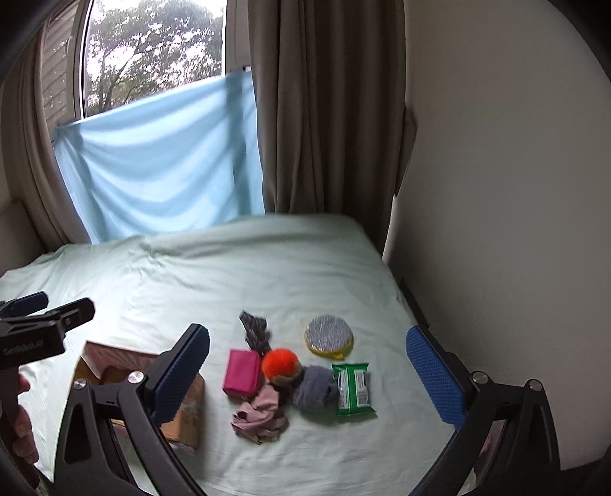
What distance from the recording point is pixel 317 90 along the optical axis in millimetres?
653

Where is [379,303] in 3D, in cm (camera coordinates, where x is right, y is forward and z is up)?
(18.9, 57.4, -11.2)

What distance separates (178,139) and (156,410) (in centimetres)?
108.1

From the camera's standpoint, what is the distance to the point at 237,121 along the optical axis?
0.83m

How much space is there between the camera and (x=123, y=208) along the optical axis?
0.94 m

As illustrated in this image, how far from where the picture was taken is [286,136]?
2.313 feet

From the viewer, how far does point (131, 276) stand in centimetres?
66.6

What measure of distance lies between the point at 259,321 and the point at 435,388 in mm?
458

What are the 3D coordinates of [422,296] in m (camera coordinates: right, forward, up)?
(0.418, 0.758, -0.129)

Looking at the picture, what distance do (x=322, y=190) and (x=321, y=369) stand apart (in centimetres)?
68.5

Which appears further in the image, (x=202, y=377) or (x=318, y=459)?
(x=202, y=377)

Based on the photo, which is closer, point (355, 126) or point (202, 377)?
point (202, 377)

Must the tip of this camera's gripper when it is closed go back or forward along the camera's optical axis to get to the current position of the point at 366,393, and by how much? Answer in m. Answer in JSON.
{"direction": "forward", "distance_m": 0.246}

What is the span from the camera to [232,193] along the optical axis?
1.04 metres

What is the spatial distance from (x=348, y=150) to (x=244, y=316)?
0.70 metres

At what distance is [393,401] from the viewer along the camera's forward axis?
376 millimetres

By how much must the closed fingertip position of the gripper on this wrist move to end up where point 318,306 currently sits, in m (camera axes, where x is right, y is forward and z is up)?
(0.032, 0.449, -0.078)

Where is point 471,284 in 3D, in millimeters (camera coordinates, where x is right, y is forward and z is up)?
(437, 504, -64)

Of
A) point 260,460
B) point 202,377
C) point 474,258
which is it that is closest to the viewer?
point 260,460

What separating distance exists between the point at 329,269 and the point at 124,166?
1066mm

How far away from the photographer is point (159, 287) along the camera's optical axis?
63.2cm

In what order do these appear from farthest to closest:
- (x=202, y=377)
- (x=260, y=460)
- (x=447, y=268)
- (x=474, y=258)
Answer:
(x=447, y=268) > (x=474, y=258) > (x=202, y=377) > (x=260, y=460)

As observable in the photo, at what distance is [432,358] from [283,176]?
0.80 meters

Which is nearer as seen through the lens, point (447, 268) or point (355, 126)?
point (447, 268)

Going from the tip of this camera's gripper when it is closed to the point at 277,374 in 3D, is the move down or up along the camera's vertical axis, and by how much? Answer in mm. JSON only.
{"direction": "down", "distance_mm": 167}

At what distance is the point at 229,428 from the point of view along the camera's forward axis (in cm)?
34.4

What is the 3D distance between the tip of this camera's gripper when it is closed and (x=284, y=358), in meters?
0.30
